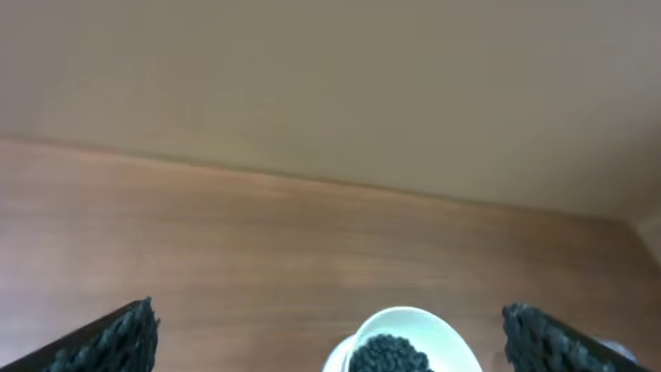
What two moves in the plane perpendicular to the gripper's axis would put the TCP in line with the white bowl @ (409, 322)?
Right 82mm and down 256mm.
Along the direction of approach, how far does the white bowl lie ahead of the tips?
253mm.
